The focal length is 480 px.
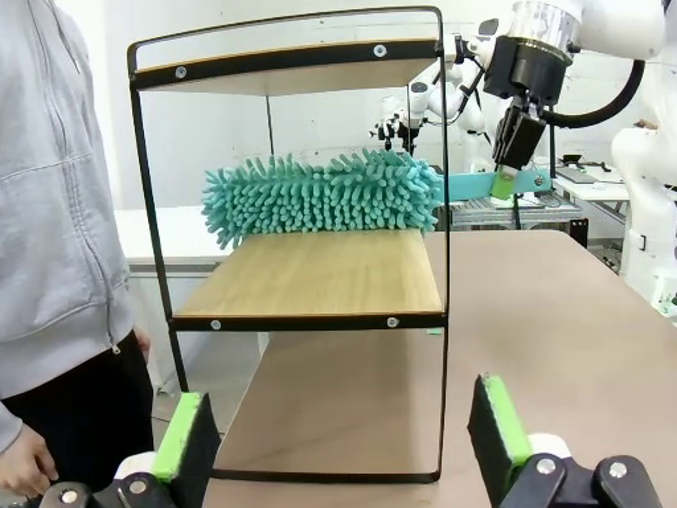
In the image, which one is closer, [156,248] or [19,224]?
[156,248]

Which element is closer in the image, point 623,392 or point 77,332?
point 623,392

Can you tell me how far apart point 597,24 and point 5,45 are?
0.724 m

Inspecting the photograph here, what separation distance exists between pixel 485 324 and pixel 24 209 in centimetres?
61.2

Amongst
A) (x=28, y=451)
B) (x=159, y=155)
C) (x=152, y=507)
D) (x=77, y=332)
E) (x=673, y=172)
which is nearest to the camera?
(x=152, y=507)

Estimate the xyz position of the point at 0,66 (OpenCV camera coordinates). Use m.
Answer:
(-0.383, -0.216, 0.421)

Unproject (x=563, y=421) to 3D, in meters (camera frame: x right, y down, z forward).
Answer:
(0.230, 0.168, 0.429)

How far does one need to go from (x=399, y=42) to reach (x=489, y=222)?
6.180 feet

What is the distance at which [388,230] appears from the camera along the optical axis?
52.8cm

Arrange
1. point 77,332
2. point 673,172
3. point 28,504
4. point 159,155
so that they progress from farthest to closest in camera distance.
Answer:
point 159,155
point 673,172
point 28,504
point 77,332

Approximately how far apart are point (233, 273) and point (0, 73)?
1.201 feet

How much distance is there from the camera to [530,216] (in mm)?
1939

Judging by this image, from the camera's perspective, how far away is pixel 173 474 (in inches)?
3.90

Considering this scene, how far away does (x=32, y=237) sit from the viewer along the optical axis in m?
0.478

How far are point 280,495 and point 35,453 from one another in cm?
31.7

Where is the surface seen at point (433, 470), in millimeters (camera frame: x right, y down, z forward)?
(85, 189, 386)

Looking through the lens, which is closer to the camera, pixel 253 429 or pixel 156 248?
pixel 156 248

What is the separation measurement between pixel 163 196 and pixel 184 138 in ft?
1.326

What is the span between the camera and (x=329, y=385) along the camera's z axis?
52.7 centimetres

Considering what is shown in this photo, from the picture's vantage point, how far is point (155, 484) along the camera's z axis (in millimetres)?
92

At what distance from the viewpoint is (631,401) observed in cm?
43.9

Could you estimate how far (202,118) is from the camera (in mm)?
2612

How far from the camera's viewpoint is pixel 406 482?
1.222ft
